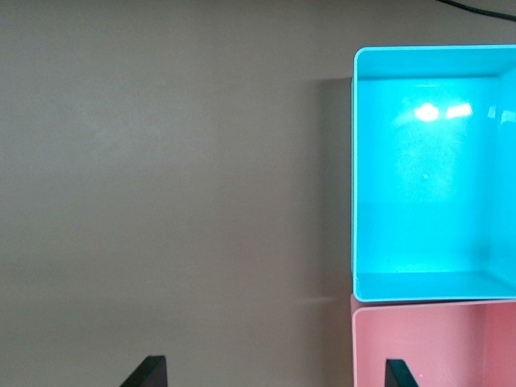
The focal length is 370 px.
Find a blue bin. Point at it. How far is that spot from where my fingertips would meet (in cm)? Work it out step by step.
Where the fingertips would meet: pixel (279, 367), depth ≈ 16.4 cm
Blue bin: pixel (450, 119), depth ≈ 55.7 cm
Forward = object depth − fingertip depth = 55.7 − 16.4 = 39.3 cm
Right of the fingertips ≈ 23.1 cm
Down from the fingertips ≈ -22.8 cm
Distance = √(forward² + right² + down²) = √(39.3² + 23.1² + (-22.8)²) = 51.0 cm
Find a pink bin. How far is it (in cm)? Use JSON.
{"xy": [465, 349], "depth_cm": 61.1}
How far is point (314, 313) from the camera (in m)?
0.605
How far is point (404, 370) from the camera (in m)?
0.135
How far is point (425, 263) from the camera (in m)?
0.592
